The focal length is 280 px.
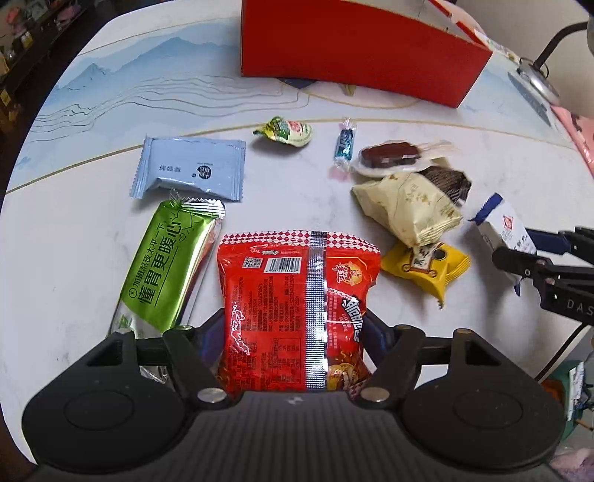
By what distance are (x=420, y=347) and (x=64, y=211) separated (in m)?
0.27

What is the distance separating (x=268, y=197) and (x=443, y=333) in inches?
6.68

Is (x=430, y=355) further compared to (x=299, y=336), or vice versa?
(x=299, y=336)

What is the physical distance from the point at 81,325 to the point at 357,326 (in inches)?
7.42

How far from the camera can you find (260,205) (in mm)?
204

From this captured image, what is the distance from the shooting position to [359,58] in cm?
23.8

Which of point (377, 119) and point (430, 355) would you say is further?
point (377, 119)

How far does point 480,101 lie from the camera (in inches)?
12.77

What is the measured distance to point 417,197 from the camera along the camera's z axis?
0.16 metres

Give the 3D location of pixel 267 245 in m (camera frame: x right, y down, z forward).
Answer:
(-0.015, -0.001, 0.155)

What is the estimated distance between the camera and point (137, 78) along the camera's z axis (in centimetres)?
25.2

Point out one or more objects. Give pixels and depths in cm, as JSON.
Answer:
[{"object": "desk", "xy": [93, 260], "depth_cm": 17.2}, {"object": "red snack bag", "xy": [297, 297], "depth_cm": 13.5}]

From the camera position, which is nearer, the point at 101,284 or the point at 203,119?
the point at 101,284

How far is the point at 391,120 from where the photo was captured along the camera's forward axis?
26.1 cm

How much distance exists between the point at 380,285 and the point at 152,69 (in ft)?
1.15

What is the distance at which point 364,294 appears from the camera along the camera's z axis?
0.14 metres

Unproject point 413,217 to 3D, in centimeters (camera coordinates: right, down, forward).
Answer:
(7.3, -1.8, 15.8)

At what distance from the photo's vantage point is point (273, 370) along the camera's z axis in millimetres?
122
